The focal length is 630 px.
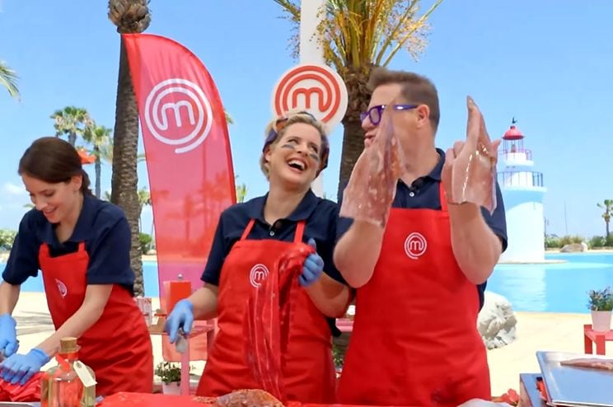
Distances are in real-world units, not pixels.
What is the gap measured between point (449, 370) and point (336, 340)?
4199 mm

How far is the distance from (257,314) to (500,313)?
8.14 m

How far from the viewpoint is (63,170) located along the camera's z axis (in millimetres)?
2027

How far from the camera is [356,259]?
161 cm

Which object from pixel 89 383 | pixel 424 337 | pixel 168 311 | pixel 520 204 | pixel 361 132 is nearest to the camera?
pixel 89 383

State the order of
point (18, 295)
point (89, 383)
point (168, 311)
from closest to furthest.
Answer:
point (89, 383) → point (18, 295) → point (168, 311)

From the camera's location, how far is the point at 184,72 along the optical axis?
5.00 metres

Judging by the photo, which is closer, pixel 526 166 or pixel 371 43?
pixel 371 43

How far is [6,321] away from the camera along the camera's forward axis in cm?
203

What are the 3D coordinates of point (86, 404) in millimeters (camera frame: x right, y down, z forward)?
(-485, 445, 1401)

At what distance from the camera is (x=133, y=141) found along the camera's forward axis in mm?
9203

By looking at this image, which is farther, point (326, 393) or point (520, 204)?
point (520, 204)

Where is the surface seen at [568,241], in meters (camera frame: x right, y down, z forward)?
(13.75, 2.01, 33.25)

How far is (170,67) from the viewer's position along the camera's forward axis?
5000 millimetres

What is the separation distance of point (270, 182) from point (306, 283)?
1.67ft

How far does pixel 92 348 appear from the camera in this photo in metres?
2.13

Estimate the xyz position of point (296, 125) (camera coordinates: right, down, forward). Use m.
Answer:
(-0.03, -0.24, 1.94)

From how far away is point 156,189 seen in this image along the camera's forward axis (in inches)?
199

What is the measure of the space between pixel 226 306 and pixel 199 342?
3840 mm

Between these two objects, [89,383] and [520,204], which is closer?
[89,383]

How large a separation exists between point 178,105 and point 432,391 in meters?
3.77

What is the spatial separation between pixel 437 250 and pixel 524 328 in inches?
381

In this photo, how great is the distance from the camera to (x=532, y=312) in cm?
1306
